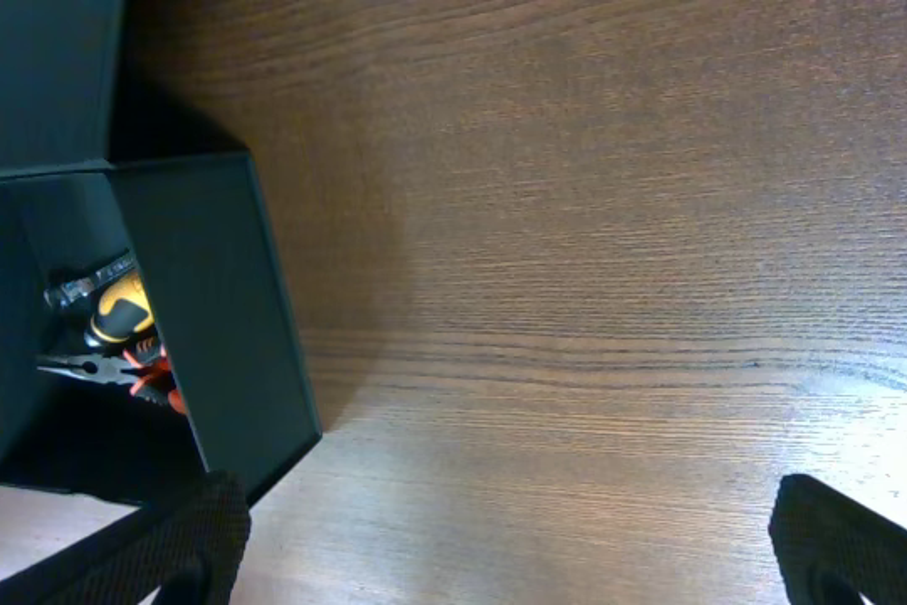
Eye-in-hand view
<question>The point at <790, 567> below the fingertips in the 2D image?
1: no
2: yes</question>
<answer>2</answer>
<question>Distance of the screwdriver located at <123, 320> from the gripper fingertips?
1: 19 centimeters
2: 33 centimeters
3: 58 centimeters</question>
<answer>2</answer>
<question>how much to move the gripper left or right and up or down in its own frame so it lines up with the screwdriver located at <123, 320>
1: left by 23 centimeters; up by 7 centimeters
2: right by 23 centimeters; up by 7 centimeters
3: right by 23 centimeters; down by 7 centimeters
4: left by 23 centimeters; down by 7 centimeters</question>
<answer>4</answer>
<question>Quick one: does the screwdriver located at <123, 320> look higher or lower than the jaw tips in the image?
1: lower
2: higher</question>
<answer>2</answer>
